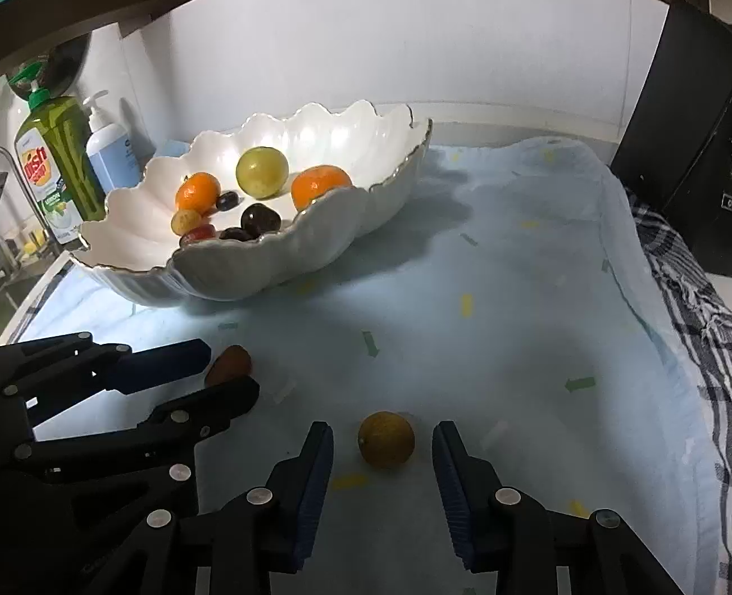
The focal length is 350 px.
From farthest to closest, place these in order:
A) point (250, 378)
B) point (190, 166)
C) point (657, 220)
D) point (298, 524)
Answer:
point (190, 166)
point (657, 220)
point (250, 378)
point (298, 524)

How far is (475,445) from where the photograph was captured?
123mm

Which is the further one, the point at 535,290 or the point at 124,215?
the point at 124,215

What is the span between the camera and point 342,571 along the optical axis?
95 mm

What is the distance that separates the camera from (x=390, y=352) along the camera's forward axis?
16.4cm

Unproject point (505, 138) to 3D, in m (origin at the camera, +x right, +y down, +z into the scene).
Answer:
(0.146, -0.175, 0.323)

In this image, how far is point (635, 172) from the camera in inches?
9.85

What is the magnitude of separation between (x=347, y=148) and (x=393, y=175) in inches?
6.55

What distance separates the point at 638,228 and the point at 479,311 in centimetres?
19.0

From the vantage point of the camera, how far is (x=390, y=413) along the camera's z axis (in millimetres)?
127

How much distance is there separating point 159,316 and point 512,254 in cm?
24.3

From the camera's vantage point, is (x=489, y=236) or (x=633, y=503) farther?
(x=489, y=236)

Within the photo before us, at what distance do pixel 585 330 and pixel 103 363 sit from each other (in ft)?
0.770

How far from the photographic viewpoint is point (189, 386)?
0.542 feet

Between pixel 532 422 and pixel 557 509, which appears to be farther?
pixel 532 422

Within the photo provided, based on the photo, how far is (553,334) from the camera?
158mm

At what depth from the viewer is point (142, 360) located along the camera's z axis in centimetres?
13.3

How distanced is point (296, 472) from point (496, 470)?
0.254 ft

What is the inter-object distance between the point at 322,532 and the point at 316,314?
115 mm

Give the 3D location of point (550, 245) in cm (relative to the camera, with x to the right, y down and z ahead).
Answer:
(12.6, -3.9, 21.3)

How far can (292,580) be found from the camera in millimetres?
93

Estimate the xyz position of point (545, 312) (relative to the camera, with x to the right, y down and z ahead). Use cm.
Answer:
(9.7, 0.6, 17.0)

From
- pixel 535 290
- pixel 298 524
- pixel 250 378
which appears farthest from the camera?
pixel 535 290
